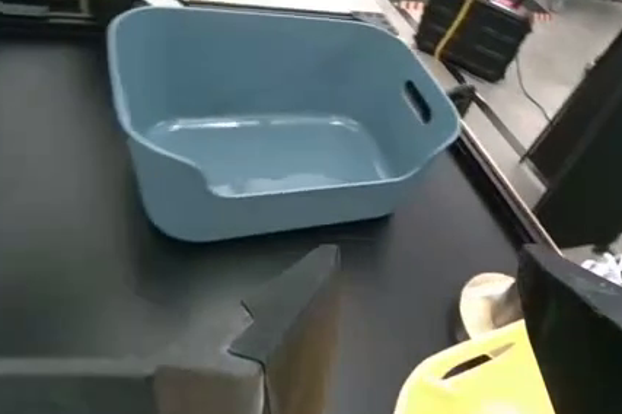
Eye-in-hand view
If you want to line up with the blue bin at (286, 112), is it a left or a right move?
Left.
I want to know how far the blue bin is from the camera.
52.1 centimeters.
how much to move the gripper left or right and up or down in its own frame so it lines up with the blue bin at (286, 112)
Left 11.6 centimeters, then down 5.2 centimeters.
